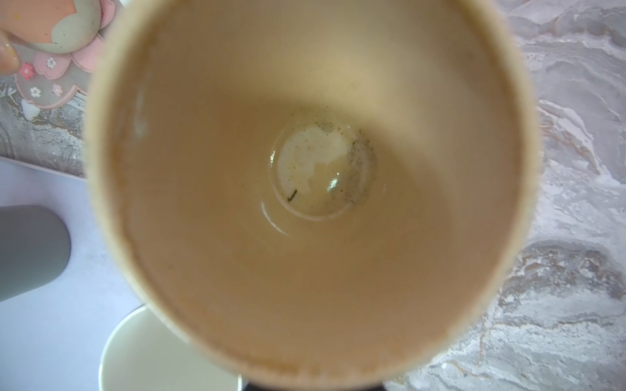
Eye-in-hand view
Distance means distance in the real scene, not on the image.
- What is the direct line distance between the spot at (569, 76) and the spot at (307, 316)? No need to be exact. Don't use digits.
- Twelve inches.
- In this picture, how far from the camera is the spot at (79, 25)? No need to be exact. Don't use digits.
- Eight inches.
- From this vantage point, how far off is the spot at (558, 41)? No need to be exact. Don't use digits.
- Eight inches.
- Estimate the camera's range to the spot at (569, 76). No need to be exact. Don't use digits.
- Eight inches.
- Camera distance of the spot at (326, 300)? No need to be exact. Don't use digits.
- Three inches.
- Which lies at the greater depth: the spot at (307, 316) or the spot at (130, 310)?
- The spot at (130, 310).
